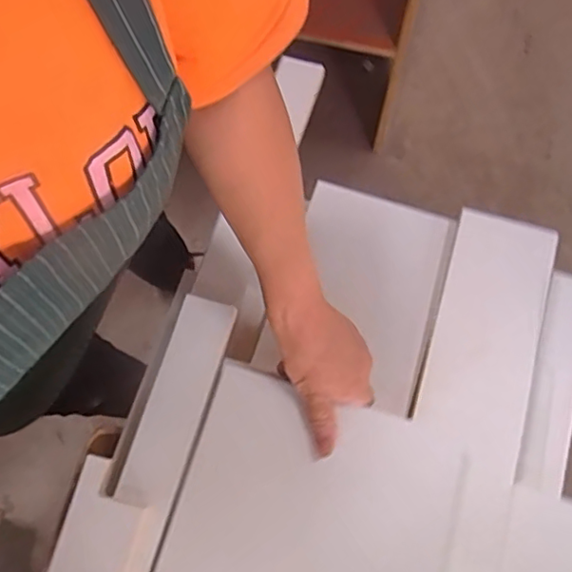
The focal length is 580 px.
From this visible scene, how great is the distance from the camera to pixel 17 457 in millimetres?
1180

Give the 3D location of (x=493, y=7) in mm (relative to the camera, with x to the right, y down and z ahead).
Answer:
(518, -696, 1455)

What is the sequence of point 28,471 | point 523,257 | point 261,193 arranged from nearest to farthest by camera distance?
point 261,193, point 523,257, point 28,471

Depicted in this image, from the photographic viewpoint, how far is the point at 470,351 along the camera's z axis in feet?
1.835

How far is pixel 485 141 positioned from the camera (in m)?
1.403

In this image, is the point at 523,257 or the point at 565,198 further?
the point at 565,198

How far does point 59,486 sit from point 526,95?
1.363 meters

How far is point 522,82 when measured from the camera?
1.412 metres

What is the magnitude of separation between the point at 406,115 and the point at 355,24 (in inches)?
12.78

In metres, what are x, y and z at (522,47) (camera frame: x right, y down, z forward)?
(0.578, -0.585, 1.427)

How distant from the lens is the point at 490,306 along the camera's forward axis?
0.571 metres

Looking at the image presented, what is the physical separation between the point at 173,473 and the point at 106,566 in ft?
0.275

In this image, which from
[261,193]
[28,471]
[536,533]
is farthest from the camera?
[28,471]

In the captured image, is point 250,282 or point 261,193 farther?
point 250,282

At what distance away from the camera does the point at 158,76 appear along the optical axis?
0.936ft

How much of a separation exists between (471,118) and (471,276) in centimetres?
95.3

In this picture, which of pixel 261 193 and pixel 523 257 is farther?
pixel 523 257

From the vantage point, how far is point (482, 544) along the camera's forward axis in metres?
0.509

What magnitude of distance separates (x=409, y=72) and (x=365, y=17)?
1.039ft

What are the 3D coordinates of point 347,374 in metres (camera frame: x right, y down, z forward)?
(0.051, 0.074, 0.487)

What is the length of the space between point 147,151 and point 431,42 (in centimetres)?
132.5

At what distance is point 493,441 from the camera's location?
524 mm

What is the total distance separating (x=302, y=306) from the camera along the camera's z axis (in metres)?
0.465
